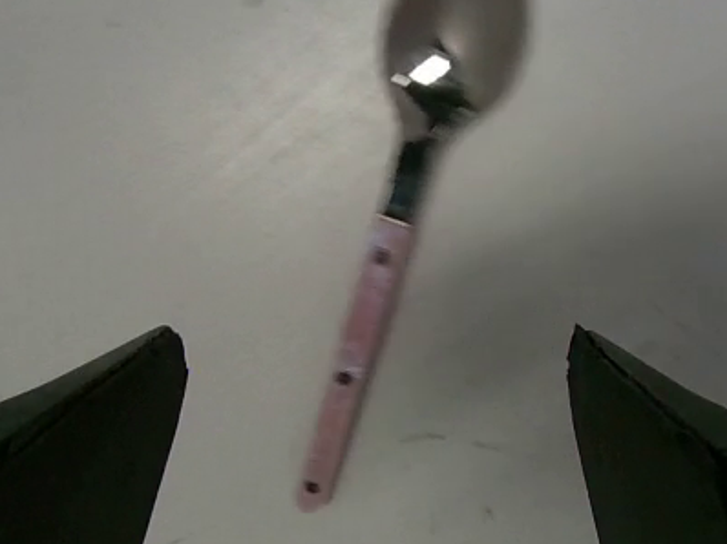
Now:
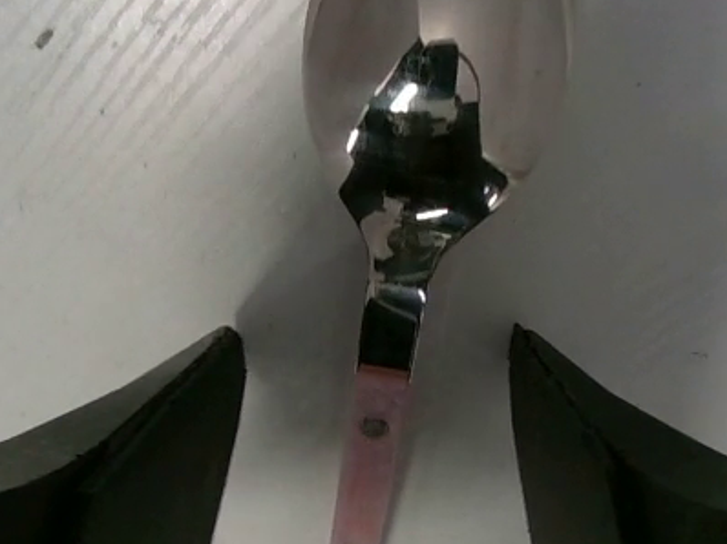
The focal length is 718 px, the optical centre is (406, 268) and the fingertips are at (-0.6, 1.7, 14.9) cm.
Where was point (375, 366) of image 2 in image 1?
[390, 214]
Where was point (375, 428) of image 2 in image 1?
[380, 257]
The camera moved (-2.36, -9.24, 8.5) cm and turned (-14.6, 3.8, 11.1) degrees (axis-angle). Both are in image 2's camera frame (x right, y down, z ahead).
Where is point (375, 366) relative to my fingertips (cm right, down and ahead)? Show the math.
Match in image 1: (390, 214)
Lens distortion: small
With the camera's turn undone = (390, 214) rotated by (14.6, -3.8, -11.1) degrees = (311, 32)
Disparity in y = 32 − 366 = -334 px
Pixels from centre = 32 − 268 = -236 px
Depth = (focal length × move down − pixels from centre × move ahead) / disparity = (718 × (-9.24) − (-236) × 8.5) / (-334) = (-6634.32 − (-2006)) / (-334) = -4628.32 / (-334) = 13.9 cm
Right of the camera = (x − centre x) × depth / focal length = (375 − 406) × 13.9 / 718 = -0.6 cm
Down from the camera = (y − centre y) × depth / focal length = (366 − 268) × 13.9 / 718 = 1.9 cm
Offset = (right, down, depth) − fingertips = (-0.6, 1.9, 13.9) − (-0.6, 1.7, 14.9) = (0.0, 0.2, -1.0) cm
Would closing now pinch that exact spot? yes
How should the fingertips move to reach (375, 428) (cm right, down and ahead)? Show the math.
Match in image 1: (380, 257)
Lens distortion: small
With the camera's turn undone = (380, 257) rotated by (14.6, -3.8, -11.1) degrees = (310, 80)
Disparity in y = 80 − 428 = -348 px
Pixels from centre = 80 − 268 = -188 px
Depth = (focal length × move down − pixels from centre × move ahead) / disparity = (718 × (-9.24) − (-188) × 8.5) / (-348) = (-6634.32 − (-1598)) / (-348) = -5036.32 / (-348) = 14.5 cm
Right of the camera = (x − centre x) × depth / focal length = (375 − 406) × 14.5 / 718 = -0.6 cm
Down from the camera = (y − centre y) × depth / focal length = (428 − 268) × 14.5 / 718 = 3.2 cm
Offset = (right, down, depth) − fingertips = (-0.6, 3.2, 14.5) − (-0.6, 1.7, 14.9) = (0.0, 1.5, -0.4) cm
Would closing now pinch that exact spot? yes
